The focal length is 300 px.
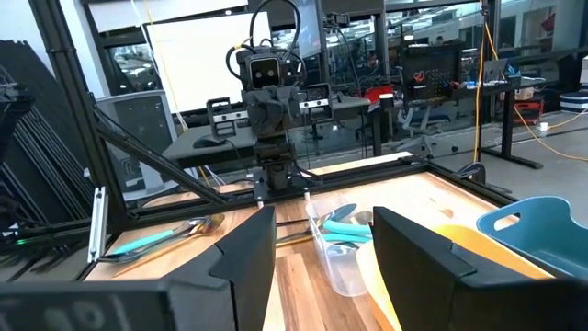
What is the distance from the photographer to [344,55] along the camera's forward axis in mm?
3426

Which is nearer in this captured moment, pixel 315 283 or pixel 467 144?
pixel 315 283

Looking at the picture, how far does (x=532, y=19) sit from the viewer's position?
159.81 inches

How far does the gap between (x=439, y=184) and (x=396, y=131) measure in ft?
10.679

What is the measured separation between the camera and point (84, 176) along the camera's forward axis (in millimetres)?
2601

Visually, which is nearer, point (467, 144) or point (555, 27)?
point (467, 144)

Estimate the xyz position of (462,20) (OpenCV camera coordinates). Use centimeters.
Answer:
(199.6, -176.9, 361.8)

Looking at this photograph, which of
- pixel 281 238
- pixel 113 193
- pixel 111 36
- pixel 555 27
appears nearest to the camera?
pixel 281 238

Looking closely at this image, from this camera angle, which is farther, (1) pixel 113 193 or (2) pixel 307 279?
(1) pixel 113 193

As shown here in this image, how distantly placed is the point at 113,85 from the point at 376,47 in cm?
306.5

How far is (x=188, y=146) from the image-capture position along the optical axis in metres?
1.120

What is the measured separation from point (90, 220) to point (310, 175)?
0.525 m

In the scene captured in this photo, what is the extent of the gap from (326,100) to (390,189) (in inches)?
11.67

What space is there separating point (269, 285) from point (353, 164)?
76.7 centimetres

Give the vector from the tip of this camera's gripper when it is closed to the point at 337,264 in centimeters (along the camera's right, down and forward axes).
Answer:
(3.8, 10.7, 26.8)

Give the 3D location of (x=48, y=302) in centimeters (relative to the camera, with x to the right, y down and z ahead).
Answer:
(-3.0, 1.6, 3.5)

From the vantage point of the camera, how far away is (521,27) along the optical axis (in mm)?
4067

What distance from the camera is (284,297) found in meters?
0.391

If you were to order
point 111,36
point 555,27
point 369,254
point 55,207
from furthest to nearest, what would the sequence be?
point 555,27
point 111,36
point 55,207
point 369,254

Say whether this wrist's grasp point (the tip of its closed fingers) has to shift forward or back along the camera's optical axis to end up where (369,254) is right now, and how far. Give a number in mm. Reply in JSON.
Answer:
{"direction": "forward", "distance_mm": 225}

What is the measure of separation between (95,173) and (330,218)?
0.485 metres

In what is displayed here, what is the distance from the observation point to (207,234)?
0.584m

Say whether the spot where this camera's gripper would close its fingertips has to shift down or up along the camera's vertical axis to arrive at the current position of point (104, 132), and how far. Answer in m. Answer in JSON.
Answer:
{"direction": "up", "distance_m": 0.083}

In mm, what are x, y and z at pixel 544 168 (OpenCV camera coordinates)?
(2221, 33, 2678)

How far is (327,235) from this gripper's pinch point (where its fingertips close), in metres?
0.370

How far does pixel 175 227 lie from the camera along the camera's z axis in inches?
24.78

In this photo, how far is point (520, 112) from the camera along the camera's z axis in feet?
12.147
